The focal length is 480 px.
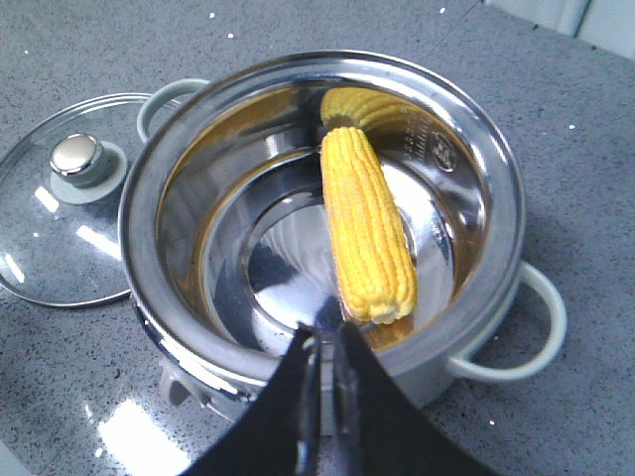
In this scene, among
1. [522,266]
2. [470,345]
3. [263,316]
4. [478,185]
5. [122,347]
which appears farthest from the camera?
[122,347]

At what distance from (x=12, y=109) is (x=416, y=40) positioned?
1.505 ft

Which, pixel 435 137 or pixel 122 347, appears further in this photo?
pixel 122 347

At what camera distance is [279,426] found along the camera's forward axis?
0.07 metres

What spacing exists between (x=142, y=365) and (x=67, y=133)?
0.915 feet

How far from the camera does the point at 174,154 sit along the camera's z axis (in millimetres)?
328

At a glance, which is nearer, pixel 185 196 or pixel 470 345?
pixel 470 345

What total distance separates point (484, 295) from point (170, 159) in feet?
0.71

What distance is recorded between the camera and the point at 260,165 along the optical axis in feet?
1.29

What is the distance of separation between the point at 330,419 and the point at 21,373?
0.28m

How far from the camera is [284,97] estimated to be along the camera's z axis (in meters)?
0.36

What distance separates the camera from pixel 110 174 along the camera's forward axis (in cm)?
44.7

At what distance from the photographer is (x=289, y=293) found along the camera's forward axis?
0.38m

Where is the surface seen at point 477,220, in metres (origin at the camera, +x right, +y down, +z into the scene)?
(0.098, -0.004, 0.304)

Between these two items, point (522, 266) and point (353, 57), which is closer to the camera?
point (522, 266)

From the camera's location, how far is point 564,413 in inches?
13.71

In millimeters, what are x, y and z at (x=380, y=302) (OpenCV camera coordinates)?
(36, 46, 298)

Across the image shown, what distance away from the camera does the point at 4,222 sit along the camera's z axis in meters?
0.46

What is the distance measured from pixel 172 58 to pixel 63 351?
349 mm

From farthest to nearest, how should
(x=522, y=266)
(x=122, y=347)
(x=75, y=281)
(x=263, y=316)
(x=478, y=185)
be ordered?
(x=75, y=281)
(x=122, y=347)
(x=263, y=316)
(x=478, y=185)
(x=522, y=266)

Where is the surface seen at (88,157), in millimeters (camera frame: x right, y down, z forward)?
(-204, -62, 428)

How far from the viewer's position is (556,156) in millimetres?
466

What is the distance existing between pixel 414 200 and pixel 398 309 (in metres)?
0.10
